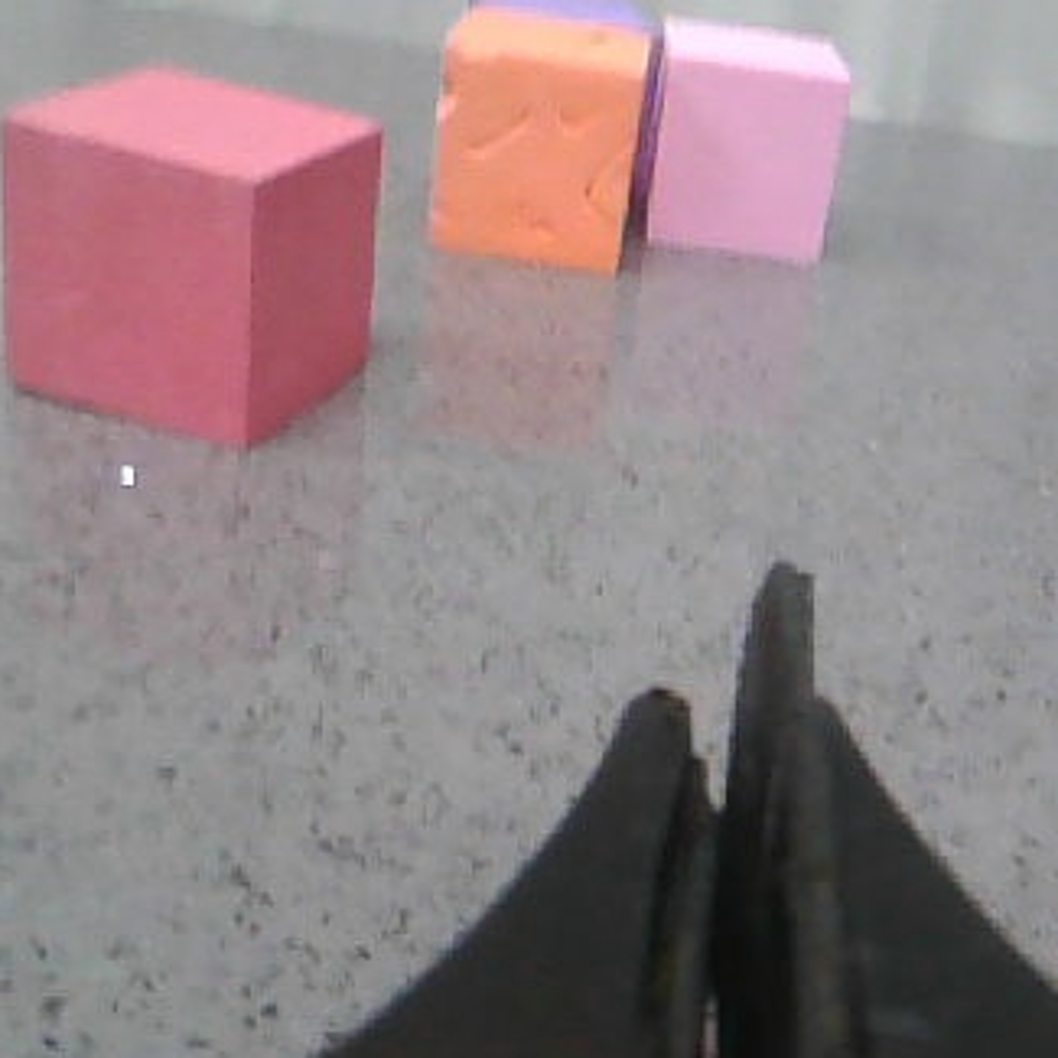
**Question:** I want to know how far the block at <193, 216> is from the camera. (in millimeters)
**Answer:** Around 336 mm.

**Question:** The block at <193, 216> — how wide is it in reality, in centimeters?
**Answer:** roughly 8.0 cm

